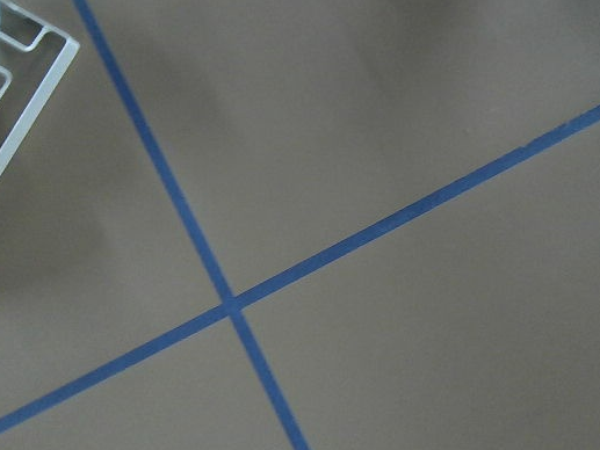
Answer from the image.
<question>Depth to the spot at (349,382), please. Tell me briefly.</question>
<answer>About 37.3 centimeters.</answer>
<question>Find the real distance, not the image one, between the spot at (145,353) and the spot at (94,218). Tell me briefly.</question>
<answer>~10.6 centimeters</answer>
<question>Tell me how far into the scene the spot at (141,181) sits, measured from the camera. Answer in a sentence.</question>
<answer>I'd say 40.2 centimeters.</answer>
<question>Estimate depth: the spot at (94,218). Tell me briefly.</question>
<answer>Roughly 40.4 centimeters.</answer>
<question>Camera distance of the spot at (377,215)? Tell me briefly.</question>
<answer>Somewhere near 37.7 centimeters.</answer>
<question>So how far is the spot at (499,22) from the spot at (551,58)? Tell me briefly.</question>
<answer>About 4.4 centimeters.</answer>
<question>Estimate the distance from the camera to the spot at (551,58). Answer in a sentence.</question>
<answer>The camera is 36.9 centimeters from the spot at (551,58).</answer>
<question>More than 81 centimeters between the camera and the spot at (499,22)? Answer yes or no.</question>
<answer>no</answer>
